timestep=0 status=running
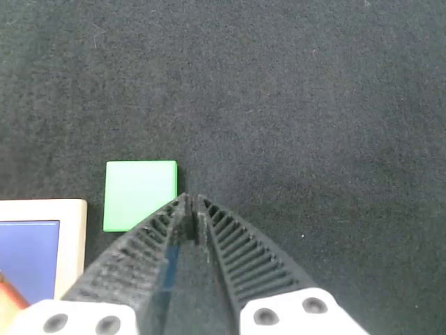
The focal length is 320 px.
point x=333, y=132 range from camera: 17.6 cm
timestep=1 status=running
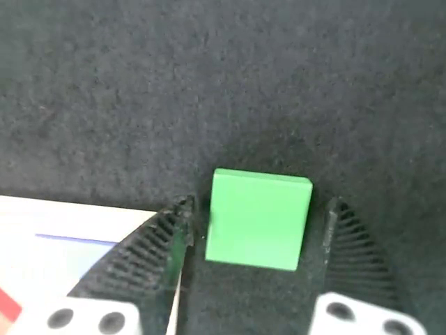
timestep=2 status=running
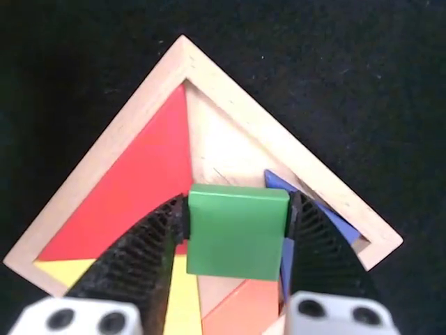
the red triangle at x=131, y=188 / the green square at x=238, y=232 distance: 4.5 cm
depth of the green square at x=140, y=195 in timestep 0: 15.9 cm
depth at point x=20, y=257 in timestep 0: 15.3 cm
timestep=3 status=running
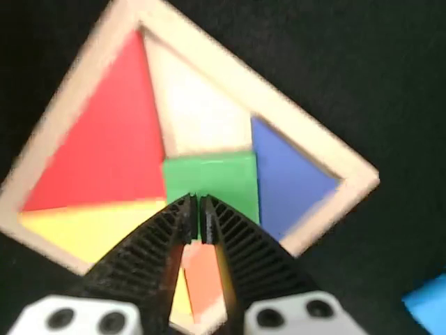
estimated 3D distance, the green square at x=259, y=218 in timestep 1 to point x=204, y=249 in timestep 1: 2.9 cm
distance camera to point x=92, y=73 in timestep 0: 18.0 cm
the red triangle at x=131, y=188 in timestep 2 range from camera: 12.5 cm
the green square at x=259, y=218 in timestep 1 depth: 11.9 cm
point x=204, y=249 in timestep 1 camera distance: 13.3 cm
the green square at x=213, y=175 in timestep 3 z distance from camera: 12.7 cm
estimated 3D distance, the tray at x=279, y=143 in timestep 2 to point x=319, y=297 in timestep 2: 6.2 cm
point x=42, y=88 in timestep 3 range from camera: 12.3 cm
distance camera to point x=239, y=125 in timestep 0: 17.6 cm
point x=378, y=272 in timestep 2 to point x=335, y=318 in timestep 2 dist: 9.1 cm
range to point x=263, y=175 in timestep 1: 11.9 cm
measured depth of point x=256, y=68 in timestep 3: 12.2 cm
